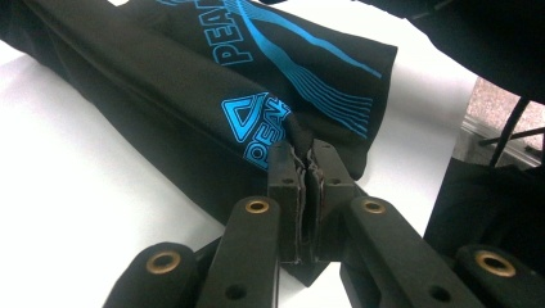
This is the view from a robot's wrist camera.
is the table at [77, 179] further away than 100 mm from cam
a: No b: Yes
b
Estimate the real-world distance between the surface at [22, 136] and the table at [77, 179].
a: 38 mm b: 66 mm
b
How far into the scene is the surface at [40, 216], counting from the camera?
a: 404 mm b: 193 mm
b
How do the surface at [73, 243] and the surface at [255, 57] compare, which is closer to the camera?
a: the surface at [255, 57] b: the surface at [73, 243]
b
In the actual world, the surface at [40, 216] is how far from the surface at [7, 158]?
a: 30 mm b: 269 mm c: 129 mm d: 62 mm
d
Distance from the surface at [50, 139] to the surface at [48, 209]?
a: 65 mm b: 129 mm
a
